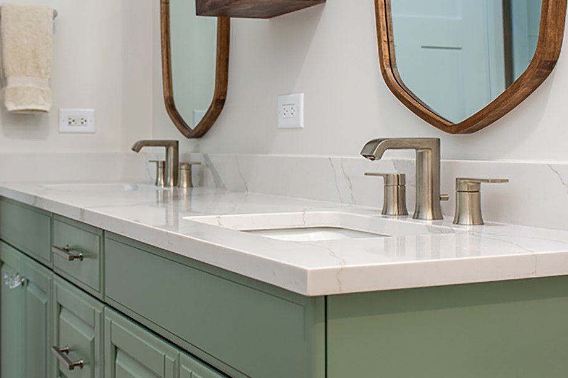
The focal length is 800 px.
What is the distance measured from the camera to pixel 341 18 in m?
1.81

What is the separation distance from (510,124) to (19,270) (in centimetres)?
152

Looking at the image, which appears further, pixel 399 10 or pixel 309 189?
pixel 309 189

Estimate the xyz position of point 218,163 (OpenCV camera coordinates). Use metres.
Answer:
(-0.19, -0.08, 2.37)

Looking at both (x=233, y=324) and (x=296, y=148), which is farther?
(x=296, y=148)

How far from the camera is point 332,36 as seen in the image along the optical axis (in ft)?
6.07

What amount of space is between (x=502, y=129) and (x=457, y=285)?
0.51m

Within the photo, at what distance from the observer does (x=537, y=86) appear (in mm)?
1314

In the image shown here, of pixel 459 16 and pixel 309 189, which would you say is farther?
pixel 309 189

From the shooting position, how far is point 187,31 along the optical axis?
257 centimetres

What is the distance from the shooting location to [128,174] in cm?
289

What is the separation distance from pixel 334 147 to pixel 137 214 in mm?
551

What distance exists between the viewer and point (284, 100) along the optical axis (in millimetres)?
2056

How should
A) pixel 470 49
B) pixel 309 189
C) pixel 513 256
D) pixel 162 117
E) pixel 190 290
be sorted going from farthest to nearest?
1. pixel 162 117
2. pixel 309 189
3. pixel 470 49
4. pixel 190 290
5. pixel 513 256

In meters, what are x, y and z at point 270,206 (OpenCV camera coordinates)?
(-0.03, 0.04, 1.75)

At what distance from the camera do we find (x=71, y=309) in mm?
1786

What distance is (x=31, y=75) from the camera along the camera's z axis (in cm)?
258

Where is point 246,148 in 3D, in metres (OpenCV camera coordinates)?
(-0.11, -0.11, 2.27)

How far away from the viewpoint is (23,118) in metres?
2.71

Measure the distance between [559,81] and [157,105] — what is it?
184 centimetres

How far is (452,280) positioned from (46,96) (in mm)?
1987

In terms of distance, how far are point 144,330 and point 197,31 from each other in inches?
53.0

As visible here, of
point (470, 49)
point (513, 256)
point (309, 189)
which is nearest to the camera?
point (513, 256)
